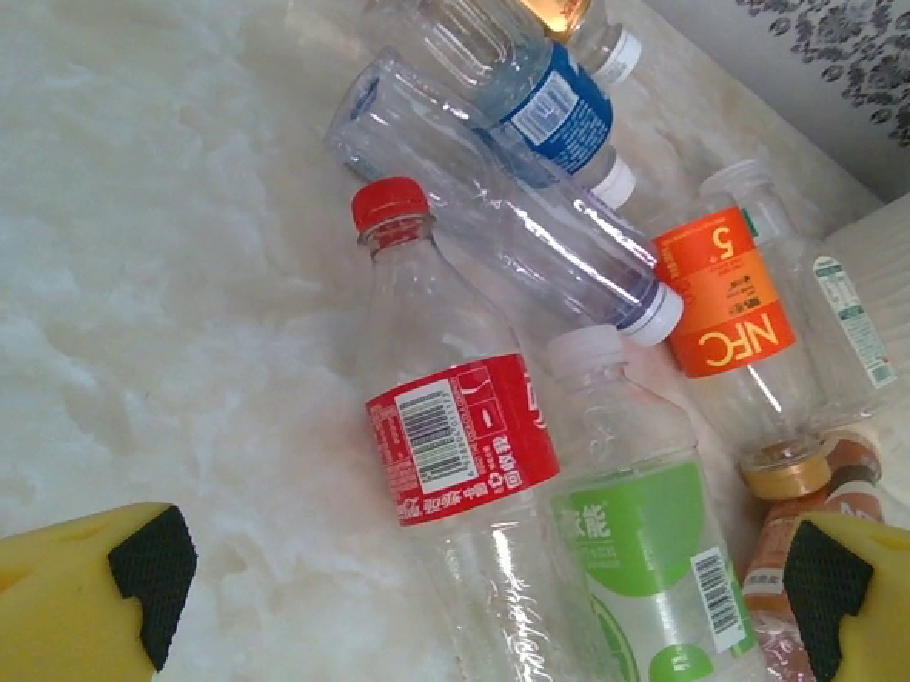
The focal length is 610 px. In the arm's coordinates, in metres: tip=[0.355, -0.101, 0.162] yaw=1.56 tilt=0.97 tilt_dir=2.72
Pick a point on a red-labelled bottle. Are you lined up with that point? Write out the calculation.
Red-labelled bottle: at (464, 442)
Going straight down, the gripper lands at: (271, 557)
Offset right in the image ≈ 0.043 m
Offset up in the image ≈ 0.034 m
Image right, in the arm's axes = (cos(yaw), sin(yaw)) = (cos(1.56), sin(1.56)) = (0.011, 1.000)
Image up, in the arm's axes = (-sin(yaw), cos(yaw)) = (-1.000, 0.011)
Move = offset right × image right + offset up × image up = 0.043 × (0.011, 1.000) + 0.034 × (-1.000, 0.011) = (-0.034, 0.043) m
New position = tip + move = (0.355, -0.101) + (-0.034, 0.043) = (0.321, -0.058) m
Distance to move = √((-0.034)² + 0.043²) = 0.055 m
Lined up (within 0.02 m)? 0.055 ≥ 0.02, so no
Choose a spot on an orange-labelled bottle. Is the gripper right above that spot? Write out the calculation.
Orange-labelled bottle: at (732, 305)
Going straight down, the gripper lands at: (271, 557)
Offset right in the image ≈ 0.190 m
Offset up in the image ≈ 0.117 m
Image right, in the arm's axes = (cos(yaw), sin(yaw)) = (cos(1.56), sin(1.56)) = (0.011, 1.000)
Image up, in the arm's axes = (-sin(yaw), cos(yaw)) = (-1.000, 0.011)
Move = offset right × image right + offset up × image up = 0.190 × (0.011, 1.000) + 0.117 × (-1.000, 0.011) = (-0.115, 0.191) m
New position = tip + move = (0.355, -0.101) + (-0.115, 0.191) = (0.240, 0.090) m
Distance to move = √((-0.115)² + 0.191²) = 0.223 m
Lined up (within 0.02 m)? 0.223 ≥ 0.02, so no
